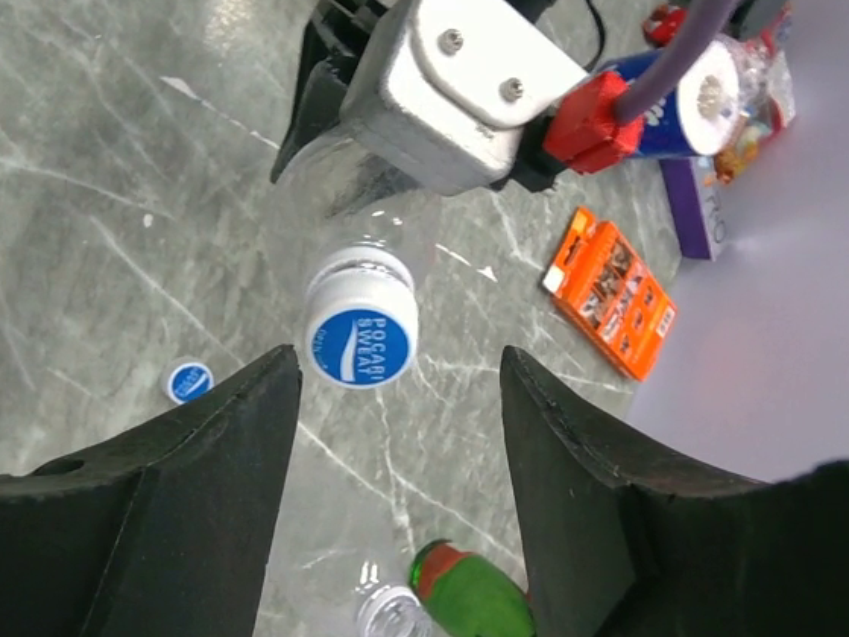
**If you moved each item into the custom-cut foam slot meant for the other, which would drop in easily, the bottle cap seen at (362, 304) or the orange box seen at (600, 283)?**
the bottle cap

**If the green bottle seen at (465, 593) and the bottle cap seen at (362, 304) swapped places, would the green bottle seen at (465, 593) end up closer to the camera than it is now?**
yes

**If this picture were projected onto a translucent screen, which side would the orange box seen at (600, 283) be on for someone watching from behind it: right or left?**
left

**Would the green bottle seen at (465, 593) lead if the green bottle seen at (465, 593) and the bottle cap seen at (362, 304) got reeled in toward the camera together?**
no

